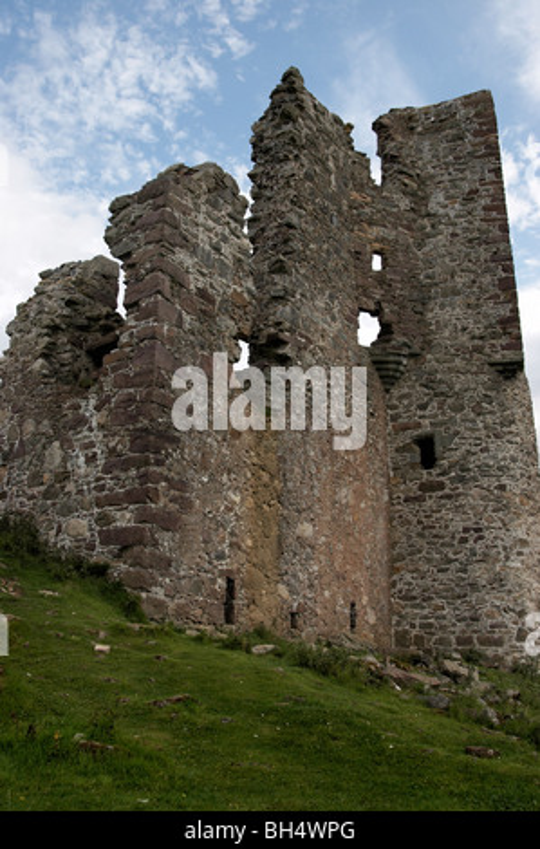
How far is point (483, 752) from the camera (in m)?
7.180
